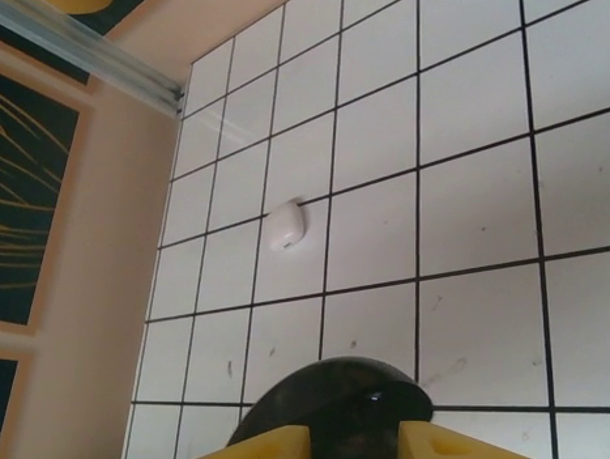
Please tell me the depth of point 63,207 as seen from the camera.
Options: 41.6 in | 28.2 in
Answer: 28.2 in
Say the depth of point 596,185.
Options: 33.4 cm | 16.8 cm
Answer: 33.4 cm
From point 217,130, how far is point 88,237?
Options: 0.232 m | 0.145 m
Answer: 0.232 m
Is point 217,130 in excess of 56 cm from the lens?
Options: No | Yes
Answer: Yes
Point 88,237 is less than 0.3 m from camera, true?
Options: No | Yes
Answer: No
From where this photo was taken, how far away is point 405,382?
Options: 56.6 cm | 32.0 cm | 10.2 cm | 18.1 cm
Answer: 10.2 cm
